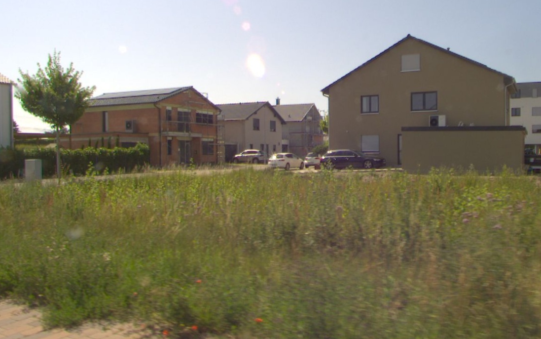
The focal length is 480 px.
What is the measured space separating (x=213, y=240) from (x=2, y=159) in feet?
93.9

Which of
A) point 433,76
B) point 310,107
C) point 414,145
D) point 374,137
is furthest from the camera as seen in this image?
point 310,107

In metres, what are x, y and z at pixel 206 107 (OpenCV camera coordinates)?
(-6.70, -6.41, 53.04)

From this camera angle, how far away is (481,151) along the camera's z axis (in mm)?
26635

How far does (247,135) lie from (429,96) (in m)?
30.0

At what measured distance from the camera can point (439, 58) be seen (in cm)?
3315

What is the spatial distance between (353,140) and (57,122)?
67.3 feet

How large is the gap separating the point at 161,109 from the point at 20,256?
4208 cm

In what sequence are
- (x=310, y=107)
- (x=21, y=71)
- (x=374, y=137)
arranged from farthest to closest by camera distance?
(x=310, y=107) → (x=374, y=137) → (x=21, y=71)

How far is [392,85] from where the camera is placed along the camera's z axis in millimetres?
34924

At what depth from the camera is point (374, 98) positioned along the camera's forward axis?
129 feet

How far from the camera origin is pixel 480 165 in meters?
26.7

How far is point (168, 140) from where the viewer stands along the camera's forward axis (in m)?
46.3

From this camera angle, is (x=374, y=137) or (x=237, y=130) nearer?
(x=374, y=137)

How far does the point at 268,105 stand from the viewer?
212 ft

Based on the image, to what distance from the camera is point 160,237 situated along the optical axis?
23.6 ft

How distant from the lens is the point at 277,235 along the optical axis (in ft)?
22.1

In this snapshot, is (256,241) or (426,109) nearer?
(256,241)

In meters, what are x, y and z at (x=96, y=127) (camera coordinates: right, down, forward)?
(-17.21, -4.06, 50.48)

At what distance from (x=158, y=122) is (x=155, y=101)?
1906 millimetres

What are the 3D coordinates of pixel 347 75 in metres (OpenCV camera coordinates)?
(5.96, -6.90, 36.51)

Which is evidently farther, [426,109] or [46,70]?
[426,109]

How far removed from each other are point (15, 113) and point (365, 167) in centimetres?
2379
